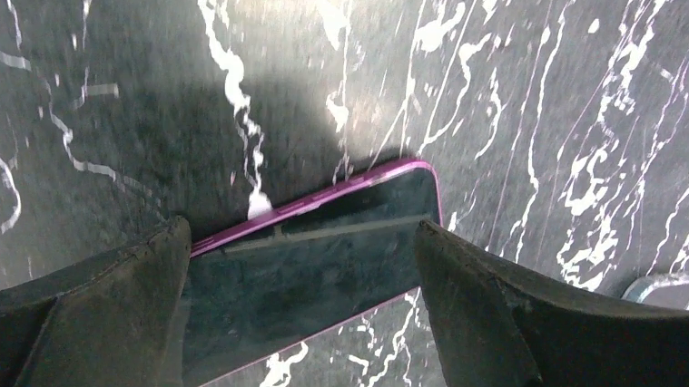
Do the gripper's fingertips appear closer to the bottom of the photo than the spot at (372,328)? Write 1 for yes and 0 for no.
0.

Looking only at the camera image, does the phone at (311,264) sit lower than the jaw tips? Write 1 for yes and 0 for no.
1.

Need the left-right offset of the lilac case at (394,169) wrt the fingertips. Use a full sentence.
The left-right offset of the lilac case at (394,169) with respect to the end effector is 4.0 cm to the right.

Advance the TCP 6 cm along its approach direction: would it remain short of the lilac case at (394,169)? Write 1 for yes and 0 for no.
0

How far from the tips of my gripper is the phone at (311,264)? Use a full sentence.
The phone at (311,264) sits 2.8 cm from the gripper's fingertips.

